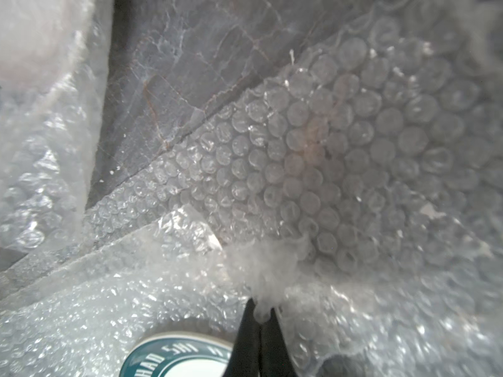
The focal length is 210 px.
Q1. From the wrist cam's point of view, where is the bubble wrap at 37,117 relative to the gripper's aim, horizontally and vertically? I need it in inches.
A1. left 4.8 / up 2.7

Q2. How much does the wrist need to advance for the fingertips to be even with the bubble wrap at 37,117? I need it in inches. Digits only.
A2. 2.1

